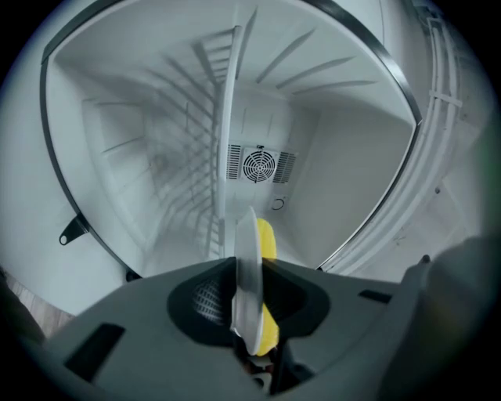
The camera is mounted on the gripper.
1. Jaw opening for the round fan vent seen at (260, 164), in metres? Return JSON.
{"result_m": 0.081}
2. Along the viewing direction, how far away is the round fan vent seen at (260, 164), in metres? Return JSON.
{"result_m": 0.275}
